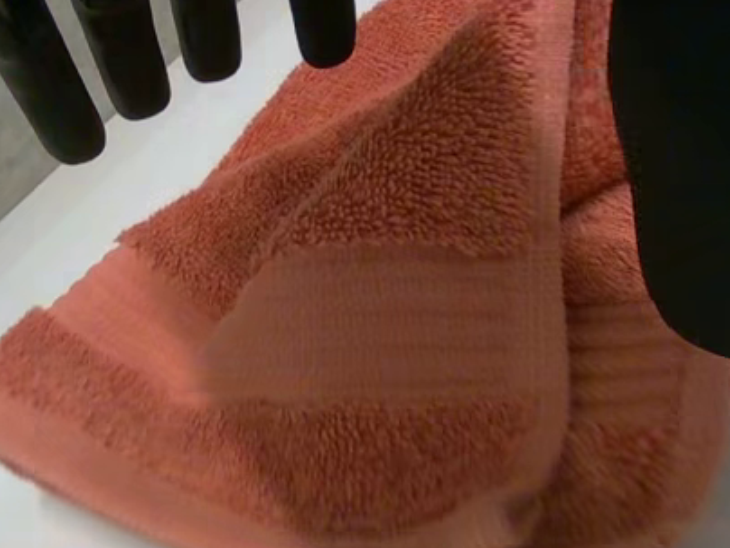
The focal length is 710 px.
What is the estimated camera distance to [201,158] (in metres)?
0.381

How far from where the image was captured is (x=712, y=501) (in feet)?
0.391

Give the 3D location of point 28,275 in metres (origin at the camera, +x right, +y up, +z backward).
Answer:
(-0.206, -0.001, -0.421)

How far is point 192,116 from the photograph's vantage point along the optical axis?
0.454 meters

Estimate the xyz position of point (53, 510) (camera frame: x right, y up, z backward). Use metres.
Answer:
(-0.100, -0.076, -0.220)

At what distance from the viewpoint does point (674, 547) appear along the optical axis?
0.117m

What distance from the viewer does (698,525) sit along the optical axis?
118mm

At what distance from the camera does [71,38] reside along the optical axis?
23.02 inches

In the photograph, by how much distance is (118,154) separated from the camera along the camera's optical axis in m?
0.501

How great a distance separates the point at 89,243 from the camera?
395 millimetres

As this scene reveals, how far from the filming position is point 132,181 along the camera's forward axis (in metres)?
0.428
